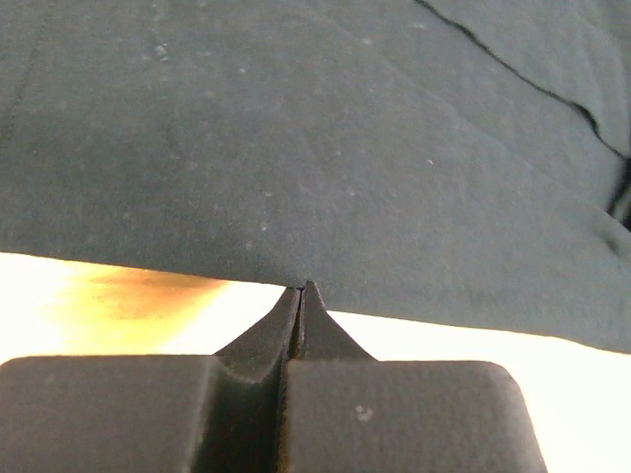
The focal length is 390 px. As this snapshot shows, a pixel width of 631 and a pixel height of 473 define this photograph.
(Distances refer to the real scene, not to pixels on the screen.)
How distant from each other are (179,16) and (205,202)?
0.065 metres

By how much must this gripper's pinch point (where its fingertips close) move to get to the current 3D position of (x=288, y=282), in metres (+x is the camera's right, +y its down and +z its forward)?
(-0.007, 0.001, 0.014)

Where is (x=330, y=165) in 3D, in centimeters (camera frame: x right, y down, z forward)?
(0.5, -3.3, 16.6)

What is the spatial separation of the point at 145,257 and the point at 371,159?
0.340 feet

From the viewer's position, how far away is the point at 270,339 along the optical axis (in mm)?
91

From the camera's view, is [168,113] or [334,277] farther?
[334,277]

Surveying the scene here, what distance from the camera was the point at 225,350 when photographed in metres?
0.084

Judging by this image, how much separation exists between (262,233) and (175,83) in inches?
2.45

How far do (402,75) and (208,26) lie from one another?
0.089 metres

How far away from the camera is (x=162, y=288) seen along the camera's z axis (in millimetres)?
138

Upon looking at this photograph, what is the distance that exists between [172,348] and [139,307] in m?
0.021

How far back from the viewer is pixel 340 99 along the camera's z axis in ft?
0.535

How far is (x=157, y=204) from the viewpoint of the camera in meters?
0.135

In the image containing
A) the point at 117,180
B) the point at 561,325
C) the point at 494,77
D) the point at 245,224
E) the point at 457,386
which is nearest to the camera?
the point at 457,386

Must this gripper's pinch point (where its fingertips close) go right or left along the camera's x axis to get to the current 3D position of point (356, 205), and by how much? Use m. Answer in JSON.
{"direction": "right", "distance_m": 0.023}

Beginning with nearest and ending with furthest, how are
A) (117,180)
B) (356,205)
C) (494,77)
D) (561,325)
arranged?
1. (117,180)
2. (356,205)
3. (494,77)
4. (561,325)

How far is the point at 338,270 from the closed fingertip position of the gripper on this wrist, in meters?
0.033

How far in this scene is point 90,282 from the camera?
12.7 cm

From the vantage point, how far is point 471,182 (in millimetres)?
212

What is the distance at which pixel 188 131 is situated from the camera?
0.135 m

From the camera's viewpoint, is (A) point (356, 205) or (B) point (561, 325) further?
(B) point (561, 325)

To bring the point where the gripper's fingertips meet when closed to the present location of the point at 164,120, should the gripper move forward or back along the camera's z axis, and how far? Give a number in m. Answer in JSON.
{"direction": "back", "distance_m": 0.019}

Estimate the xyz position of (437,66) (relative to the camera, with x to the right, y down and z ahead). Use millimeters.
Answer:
(59, -87, 190)

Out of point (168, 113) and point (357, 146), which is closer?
point (168, 113)

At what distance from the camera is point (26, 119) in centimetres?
11.2

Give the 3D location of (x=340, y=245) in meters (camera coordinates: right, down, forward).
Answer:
(0.010, 0.002, 0.177)

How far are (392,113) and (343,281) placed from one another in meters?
0.081
